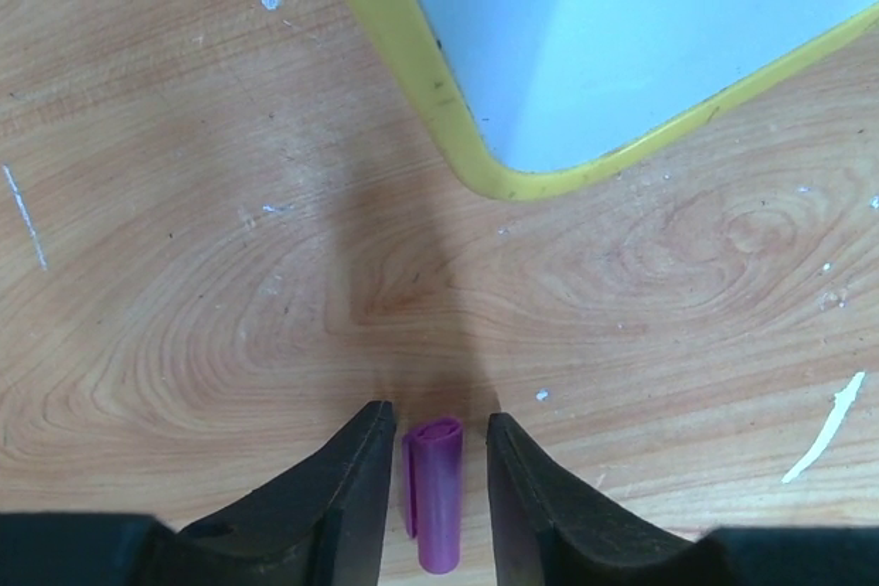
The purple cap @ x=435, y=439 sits 0.6 centimetres from the gripper's fingertips.
